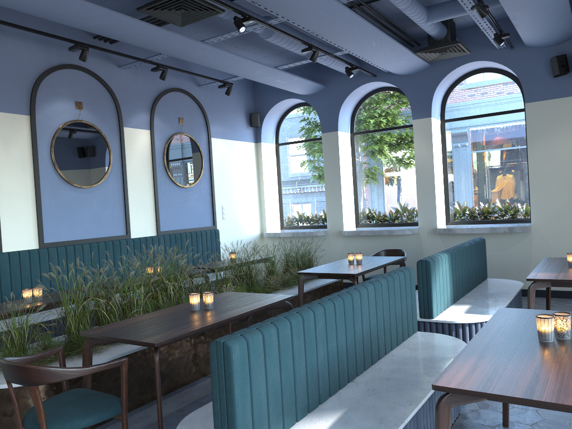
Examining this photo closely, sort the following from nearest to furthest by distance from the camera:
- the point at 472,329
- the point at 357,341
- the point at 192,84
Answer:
the point at 357,341 < the point at 472,329 < the point at 192,84

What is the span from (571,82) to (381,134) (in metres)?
2.92

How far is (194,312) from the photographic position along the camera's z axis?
3.52 meters

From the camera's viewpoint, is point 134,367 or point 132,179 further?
point 132,179

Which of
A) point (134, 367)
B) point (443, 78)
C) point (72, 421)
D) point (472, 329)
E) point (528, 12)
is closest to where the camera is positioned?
point (72, 421)

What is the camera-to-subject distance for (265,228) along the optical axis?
368 inches

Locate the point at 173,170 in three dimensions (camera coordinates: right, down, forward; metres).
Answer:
(-1.71, -0.67, 7.52)

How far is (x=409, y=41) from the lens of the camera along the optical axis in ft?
25.2

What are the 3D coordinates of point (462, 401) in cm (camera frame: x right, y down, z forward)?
(68, 72, 191)

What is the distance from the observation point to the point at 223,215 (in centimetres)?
847

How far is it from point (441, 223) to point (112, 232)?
487 centimetres

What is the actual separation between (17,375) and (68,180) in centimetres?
407

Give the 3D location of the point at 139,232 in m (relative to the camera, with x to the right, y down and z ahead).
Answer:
(-2.06, 0.25, 6.94)

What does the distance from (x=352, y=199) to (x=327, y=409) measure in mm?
6510

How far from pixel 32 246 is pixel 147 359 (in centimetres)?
267

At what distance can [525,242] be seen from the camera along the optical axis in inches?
272

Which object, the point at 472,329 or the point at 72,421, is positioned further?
the point at 472,329

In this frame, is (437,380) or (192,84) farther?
(192,84)

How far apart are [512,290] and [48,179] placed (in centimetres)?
535

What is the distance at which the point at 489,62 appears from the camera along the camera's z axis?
23.5ft

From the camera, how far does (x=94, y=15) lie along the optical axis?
477cm

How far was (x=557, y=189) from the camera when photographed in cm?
667

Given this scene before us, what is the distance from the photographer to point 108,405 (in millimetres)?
2643
